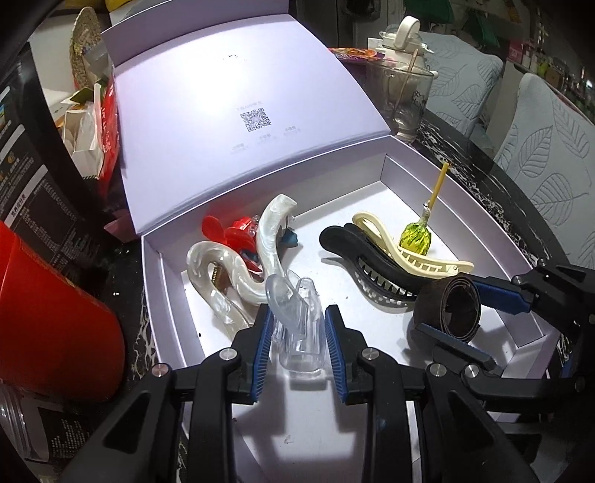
Is the point at (121,151) farther from the camera than the point at (428,154), or is it the other way around? Use a full sentence. -> Comparing the point at (428,154) and the point at (121,151), the more distant object is the point at (428,154).
How far is the lilac box @ (160,297) from me, looking through this camera, in millimeters? Use a full sentence. -> The distance from the camera to the lilac box @ (160,297) is 122mm.
From this vantage point, how far off is the point at (468,213), in millimeters? Use a full sentence. -> From where the picture was taken, the point at (468,213) is about 136mm away.
What's the depth to the point at (117,133), in millimeters? Use a full sentence. -> Seen from the camera, the point at (117,133) lies at a depth of 115mm.
Estimate depth: the point at (391,359). Measure in millimeters. Use a full sentence. -> Looking through the camera, the point at (391,359) is about 73mm away.
how far away is the point at (288,125) from the camera in this shot
Measure in millimeters. Use a full sentence. -> The distance between the lens and the point at (288,125) is 154mm.
Report the depth value at the point at (119,258). Measure in millimeters. Use a full sentence. -> Seen from the camera, the point at (119,258) lies at a depth of 197mm.
